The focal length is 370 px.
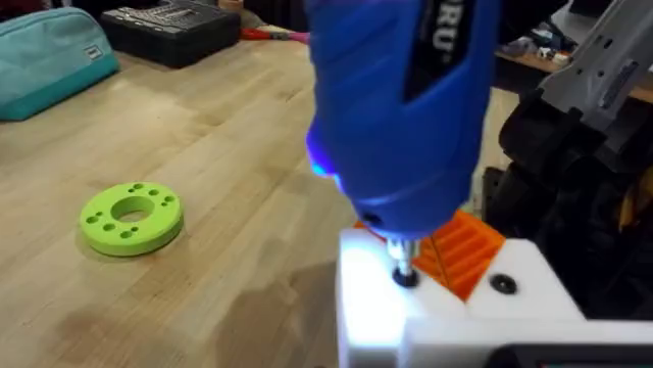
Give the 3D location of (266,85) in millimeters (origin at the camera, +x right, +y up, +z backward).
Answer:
(-103, 186, -674)

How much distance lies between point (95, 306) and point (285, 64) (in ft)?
1.952

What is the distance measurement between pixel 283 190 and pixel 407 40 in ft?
1.156

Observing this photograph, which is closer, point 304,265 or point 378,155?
point 378,155

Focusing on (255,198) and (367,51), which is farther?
(255,198)

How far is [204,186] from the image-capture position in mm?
433

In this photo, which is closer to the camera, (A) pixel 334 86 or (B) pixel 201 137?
(A) pixel 334 86

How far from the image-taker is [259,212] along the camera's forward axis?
41.4 centimetres

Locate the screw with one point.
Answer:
[405, 279]

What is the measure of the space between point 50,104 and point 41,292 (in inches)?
12.78

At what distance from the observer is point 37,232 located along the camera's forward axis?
34.5 centimetres

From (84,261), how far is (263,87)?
0.432 m

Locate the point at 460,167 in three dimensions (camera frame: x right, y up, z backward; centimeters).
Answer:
(4.7, 0.7, -12.7)

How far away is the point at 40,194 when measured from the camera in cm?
38.3

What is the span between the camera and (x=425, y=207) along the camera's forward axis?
133 millimetres

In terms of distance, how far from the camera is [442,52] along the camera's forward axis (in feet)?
0.357

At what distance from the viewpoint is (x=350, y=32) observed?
0.112 meters

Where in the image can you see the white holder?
(449, 311)

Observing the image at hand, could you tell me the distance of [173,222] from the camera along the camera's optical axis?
0.357 m
